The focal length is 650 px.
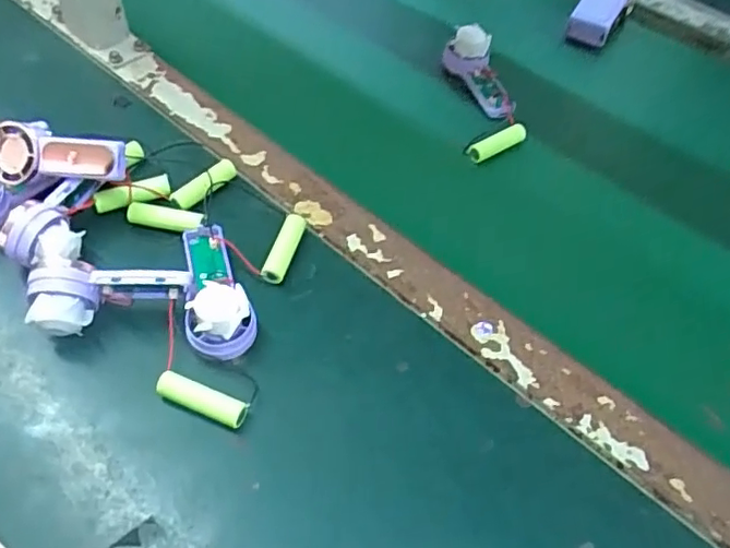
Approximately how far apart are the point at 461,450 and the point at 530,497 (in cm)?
4.2

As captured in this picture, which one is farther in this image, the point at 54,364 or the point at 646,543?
the point at 54,364

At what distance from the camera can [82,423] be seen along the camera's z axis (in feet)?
1.166

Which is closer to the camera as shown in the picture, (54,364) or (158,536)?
(158,536)

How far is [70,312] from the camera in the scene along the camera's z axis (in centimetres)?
36.7

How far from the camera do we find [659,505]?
1.125 feet

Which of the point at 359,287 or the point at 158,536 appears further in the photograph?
the point at 359,287

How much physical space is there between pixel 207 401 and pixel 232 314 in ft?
0.159

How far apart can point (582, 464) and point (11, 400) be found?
0.316m

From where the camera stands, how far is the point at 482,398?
37.5 cm

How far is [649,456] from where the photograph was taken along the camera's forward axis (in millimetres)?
354

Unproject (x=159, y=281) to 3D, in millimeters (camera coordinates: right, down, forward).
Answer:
(-119, 4, 378)

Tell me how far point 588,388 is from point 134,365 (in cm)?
26.3

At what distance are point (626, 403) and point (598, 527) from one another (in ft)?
0.250

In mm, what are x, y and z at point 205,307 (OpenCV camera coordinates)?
(-90, 19, 368)

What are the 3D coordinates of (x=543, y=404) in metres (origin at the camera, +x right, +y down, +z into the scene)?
(0.102, 0.074, 0.372)

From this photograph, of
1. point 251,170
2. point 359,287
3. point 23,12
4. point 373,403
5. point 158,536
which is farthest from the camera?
point 23,12

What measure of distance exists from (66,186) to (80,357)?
0.115m

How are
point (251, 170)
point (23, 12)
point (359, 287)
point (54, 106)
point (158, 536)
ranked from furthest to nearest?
1. point (23, 12)
2. point (54, 106)
3. point (251, 170)
4. point (359, 287)
5. point (158, 536)

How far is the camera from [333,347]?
0.391 meters

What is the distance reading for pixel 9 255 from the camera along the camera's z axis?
0.408 metres

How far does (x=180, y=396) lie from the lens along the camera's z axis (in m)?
0.358

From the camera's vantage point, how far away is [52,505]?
0.329 meters
